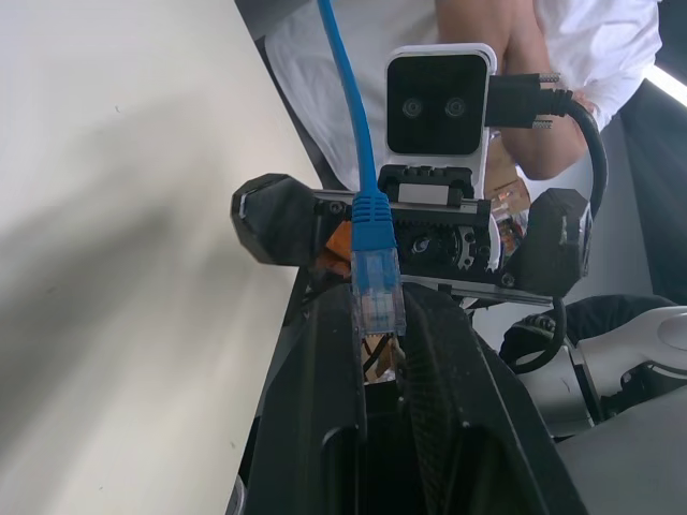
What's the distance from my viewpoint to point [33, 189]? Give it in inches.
Estimated at 6.3 inches.

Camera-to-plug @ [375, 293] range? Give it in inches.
I'd say 3.6 inches.

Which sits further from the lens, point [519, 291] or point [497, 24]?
It's point [497, 24].

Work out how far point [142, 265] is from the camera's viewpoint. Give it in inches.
Depth: 8.0 inches.

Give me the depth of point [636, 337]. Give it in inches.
It's 11.7 inches away.

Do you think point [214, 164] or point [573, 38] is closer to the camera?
Pretty sure it's point [214, 164].

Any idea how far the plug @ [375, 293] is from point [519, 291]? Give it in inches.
It comes to 3.4 inches.

